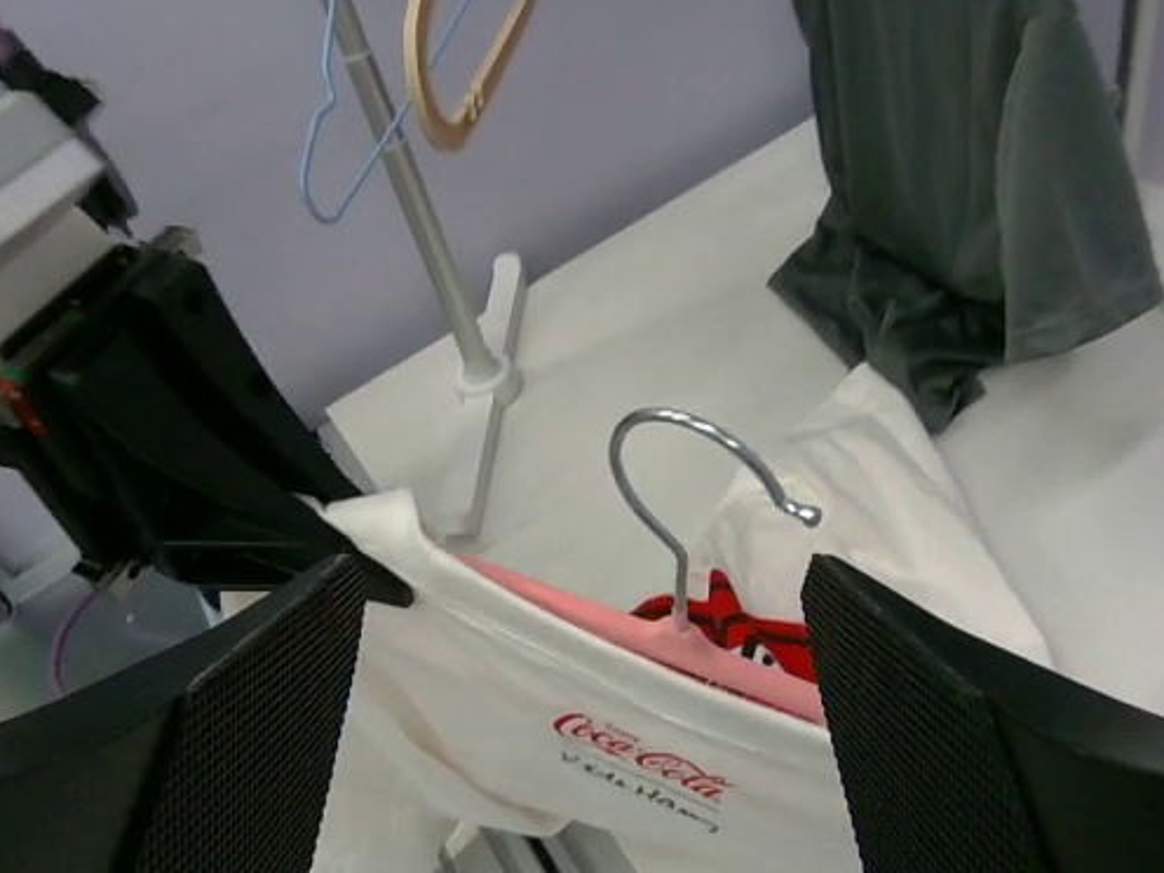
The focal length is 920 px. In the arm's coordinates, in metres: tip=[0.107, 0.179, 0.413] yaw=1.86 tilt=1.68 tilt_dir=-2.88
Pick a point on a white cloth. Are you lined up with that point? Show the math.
White cloth: at (496, 716)
Going straight down, the gripper lands: below the picture
Gap right in the picture ≈ -0.079 m
Gap up in the picture ≈ 0.079 m
Picture right, in the arm's axes = (cos(yaw), sin(yaw)) = (cos(1.86), sin(1.86)) = (-0.285, 0.958)
Picture up, in the arm's axes = (-sin(yaw), cos(yaw)) = (-0.958, -0.285)
Move = gap right × picture right + gap up × picture up = -0.079 × (-0.285, 0.958) + 0.079 × (-0.958, -0.285) = (-0.053, -0.098) m
Target = tip + move = (0.107, 0.179) + (-0.053, -0.098) = (0.054, 0.081) m
Distance to move = √((-0.053)² + (-0.098)²) = 0.111 m
Lined up (within 0.02 m)? 0.111 ≥ 0.02, so no
